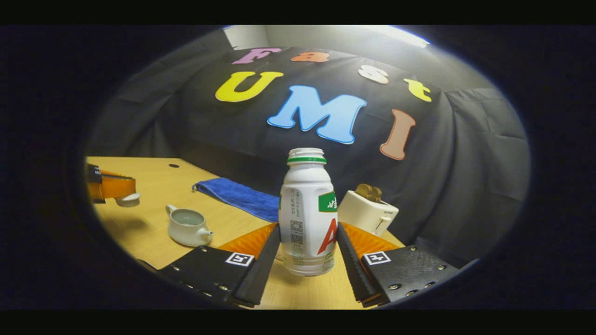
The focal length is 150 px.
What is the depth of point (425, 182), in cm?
55.6
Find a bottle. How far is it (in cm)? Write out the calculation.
Position in the image: (309, 222)
Edge pixels: (278, 213), (337, 210)
Apparent size = √((337 - 278)² + (213 - 210)²) = 59 px
Real size ≈ 5.3 cm
Distance from the camera = focal length · real size / apparent size = 150 · 5.3 / 59 = 13.5 cm
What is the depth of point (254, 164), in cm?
66.1
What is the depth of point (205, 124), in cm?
66.1
